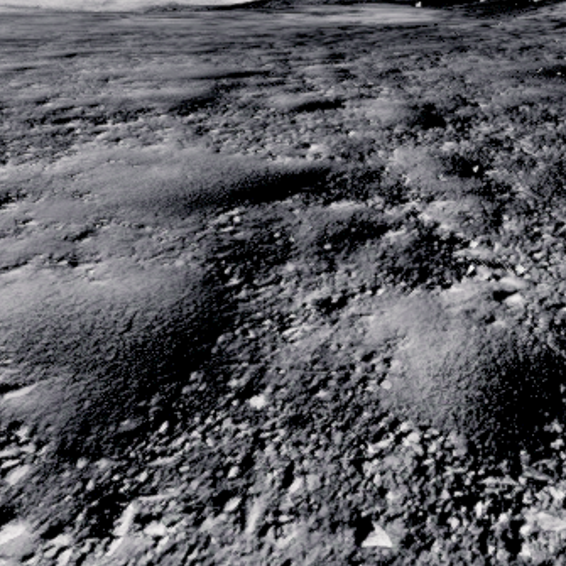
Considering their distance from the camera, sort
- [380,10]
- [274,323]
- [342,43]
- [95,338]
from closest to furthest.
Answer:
[95,338] → [274,323] → [342,43] → [380,10]

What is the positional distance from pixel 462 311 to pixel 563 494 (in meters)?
0.83

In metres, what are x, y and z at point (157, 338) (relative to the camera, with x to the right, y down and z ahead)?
(-0.44, 0.19, 1.82)

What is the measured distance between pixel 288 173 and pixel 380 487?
95.5 inches

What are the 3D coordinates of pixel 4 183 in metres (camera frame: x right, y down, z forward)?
(-1.65, -0.59, 3.05)

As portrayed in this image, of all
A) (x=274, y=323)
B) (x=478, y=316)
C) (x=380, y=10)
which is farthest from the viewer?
(x=380, y=10)

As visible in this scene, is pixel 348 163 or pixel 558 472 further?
pixel 348 163

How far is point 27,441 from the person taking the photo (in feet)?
4.50

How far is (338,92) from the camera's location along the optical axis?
5952 millimetres

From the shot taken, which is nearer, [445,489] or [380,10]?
[445,489]

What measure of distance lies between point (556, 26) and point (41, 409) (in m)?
14.9

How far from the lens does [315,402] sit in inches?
63.3

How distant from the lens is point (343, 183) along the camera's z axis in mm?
3339

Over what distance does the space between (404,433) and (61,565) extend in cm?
93

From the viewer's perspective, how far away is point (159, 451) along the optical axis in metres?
1.39

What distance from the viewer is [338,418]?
1561 millimetres

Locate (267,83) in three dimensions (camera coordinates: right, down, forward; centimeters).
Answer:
(-20, -228, 627)

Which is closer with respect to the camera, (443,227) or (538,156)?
(443,227)

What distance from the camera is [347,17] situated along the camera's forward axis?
26437mm

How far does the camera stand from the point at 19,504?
121 cm

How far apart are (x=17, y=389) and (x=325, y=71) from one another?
21.4 feet

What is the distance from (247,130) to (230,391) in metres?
3.14

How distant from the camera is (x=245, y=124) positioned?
454 centimetres
